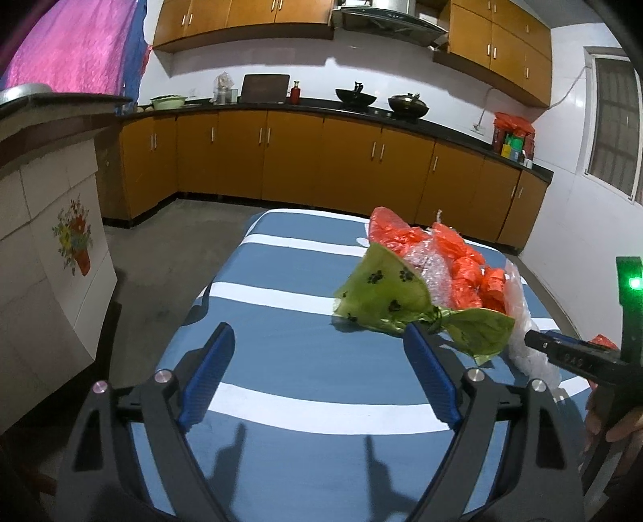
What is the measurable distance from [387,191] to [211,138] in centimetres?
131.3

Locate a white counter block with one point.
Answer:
(48,261)

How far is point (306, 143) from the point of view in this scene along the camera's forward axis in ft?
4.885

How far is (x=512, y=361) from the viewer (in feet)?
0.692

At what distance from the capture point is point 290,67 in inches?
63.07

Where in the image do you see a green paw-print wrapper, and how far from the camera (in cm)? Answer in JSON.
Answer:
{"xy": [386, 297], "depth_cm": 23.9}

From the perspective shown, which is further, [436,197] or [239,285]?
[436,197]

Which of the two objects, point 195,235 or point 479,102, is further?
point 479,102

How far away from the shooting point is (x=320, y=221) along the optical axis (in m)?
0.465

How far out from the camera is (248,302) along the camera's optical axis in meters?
0.260

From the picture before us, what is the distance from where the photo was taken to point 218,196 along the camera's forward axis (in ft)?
5.899

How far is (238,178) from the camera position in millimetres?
1651

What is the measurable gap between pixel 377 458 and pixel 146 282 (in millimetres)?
1190

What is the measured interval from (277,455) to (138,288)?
112.3 centimetres

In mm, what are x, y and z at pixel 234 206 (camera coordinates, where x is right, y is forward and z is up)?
(-653, 1757, 421)

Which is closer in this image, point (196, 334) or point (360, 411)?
point (360, 411)

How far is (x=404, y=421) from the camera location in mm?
162

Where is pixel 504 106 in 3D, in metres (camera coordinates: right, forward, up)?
(1.764, 1.484, 1.496)

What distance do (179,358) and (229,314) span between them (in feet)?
0.240
